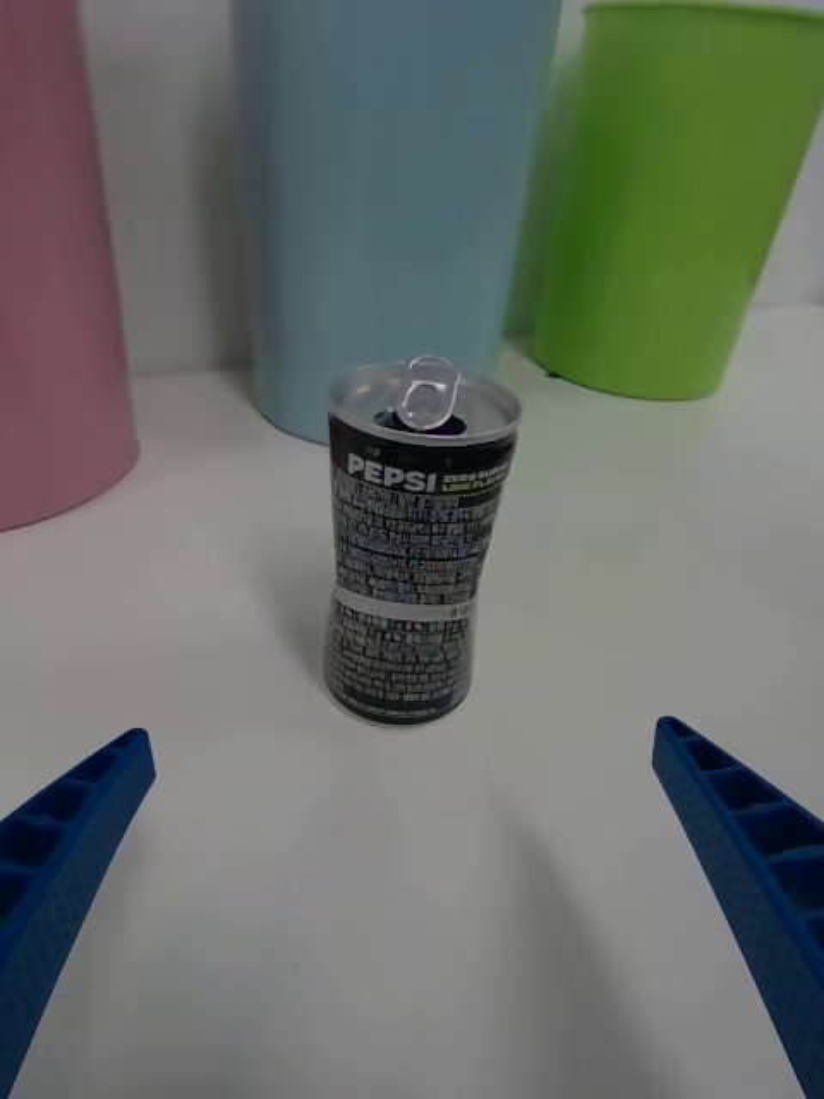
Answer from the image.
Input: camera to the can distance pls
A. 0.377 m B. 0.174 m C. 0.037 m D. 0.080 m
Output: B. 0.174 m
Input: Let's figure out how wide the can is.
A. 0.083 m B. 0.043 m C. 0.163 m
Output: B. 0.043 m
Input: From the image, estimate how long the can really is.
A. 0.112 m B. 0.030 m C. 0.058 m D. 0.216 m
Output: A. 0.112 m
